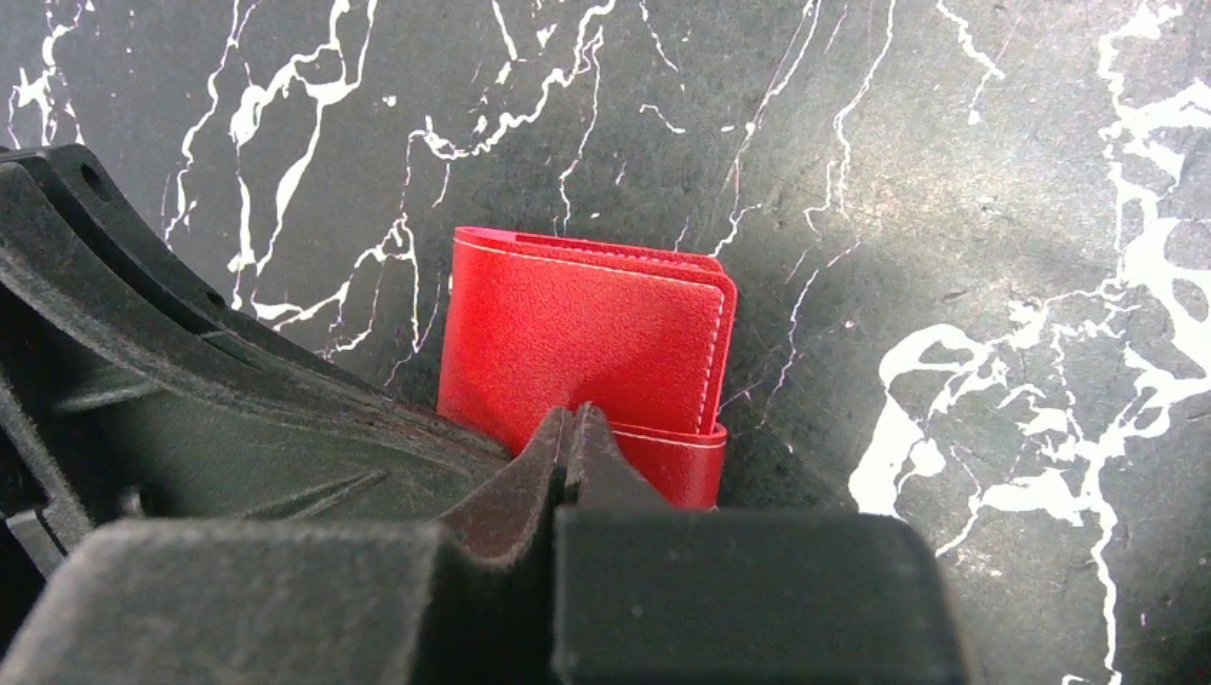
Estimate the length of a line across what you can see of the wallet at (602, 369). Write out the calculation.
Actual size ≈ 7.4 cm
Edge pixels: (443, 350), (721, 384)
Size in the image = √((721 − 443)² + (384 − 350)²) = 280 px
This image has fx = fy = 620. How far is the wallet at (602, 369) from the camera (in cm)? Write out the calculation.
Distance from the camera = focal length × actual size / size in the image = 620 × 7.4 / 280 = 16.4 cm
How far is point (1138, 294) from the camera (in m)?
0.126
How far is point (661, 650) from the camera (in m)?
0.029
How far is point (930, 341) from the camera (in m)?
0.141
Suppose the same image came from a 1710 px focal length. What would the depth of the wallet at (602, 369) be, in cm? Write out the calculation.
Distance from the camera = focal length × actual size / size in the image = 1710 × 7.4 / 280 = 45.2 cm
